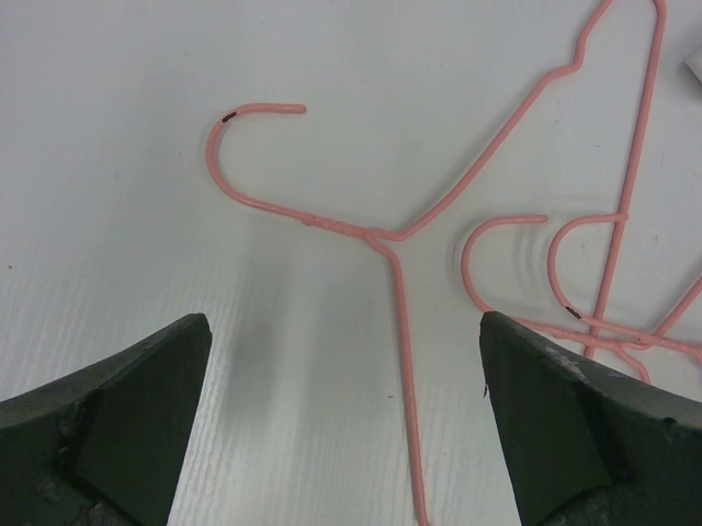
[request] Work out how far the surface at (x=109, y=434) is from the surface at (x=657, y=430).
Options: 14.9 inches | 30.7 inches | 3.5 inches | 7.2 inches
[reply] 3.5 inches
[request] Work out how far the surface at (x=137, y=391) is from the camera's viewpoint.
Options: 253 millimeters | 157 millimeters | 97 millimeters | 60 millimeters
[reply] 97 millimeters
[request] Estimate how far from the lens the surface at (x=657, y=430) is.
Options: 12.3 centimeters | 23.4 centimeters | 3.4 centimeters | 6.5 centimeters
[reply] 6.5 centimeters
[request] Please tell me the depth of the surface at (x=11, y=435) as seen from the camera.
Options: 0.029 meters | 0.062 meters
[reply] 0.062 meters
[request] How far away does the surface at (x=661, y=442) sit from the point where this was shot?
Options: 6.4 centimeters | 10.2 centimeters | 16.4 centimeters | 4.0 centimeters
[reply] 6.4 centimeters
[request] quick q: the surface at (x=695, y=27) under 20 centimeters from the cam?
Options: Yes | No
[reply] No
